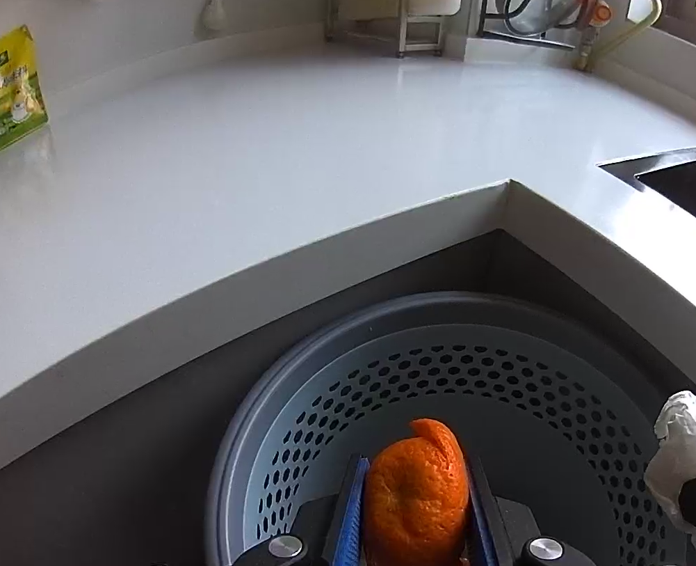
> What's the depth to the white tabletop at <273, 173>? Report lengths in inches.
9.9
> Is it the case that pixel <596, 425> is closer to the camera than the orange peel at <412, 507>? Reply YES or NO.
NO
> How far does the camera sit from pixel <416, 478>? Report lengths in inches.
3.6
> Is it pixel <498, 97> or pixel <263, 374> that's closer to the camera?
pixel <263, 374>
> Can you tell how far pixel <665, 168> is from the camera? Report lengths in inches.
11.9
